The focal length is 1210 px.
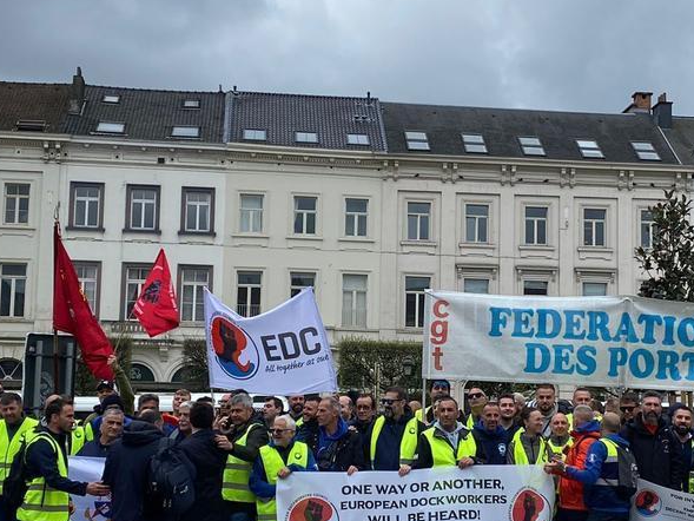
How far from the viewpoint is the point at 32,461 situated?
388 inches

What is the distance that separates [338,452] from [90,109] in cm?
4230

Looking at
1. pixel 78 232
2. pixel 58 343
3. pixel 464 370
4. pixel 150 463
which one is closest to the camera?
pixel 150 463

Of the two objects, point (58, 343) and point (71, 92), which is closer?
point (58, 343)

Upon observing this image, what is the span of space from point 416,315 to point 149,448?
3925 cm

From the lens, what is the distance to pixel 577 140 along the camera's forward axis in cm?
5231

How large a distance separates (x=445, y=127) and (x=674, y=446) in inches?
1660

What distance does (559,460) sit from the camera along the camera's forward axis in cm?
1092

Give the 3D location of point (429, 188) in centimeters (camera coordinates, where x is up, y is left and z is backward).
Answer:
(299, -342, -5009)

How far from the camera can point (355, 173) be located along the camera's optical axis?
164 feet

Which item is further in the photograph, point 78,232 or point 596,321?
point 78,232

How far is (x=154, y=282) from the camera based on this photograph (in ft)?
71.2

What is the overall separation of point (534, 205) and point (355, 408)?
38.9m

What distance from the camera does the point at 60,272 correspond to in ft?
57.6

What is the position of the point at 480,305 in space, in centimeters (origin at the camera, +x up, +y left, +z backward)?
(-52, -152, -1379)

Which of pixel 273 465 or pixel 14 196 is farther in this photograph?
pixel 14 196

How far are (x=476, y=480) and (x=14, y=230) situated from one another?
132 feet

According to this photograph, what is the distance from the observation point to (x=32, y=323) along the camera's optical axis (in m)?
47.8

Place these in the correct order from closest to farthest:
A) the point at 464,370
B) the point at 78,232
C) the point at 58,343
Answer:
the point at 464,370 → the point at 58,343 → the point at 78,232

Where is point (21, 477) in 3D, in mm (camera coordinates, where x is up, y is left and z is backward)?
(-1758, 2619, -9975)

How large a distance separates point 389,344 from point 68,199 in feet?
45.6

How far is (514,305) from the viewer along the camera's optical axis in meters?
13.9

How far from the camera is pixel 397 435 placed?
1122 centimetres
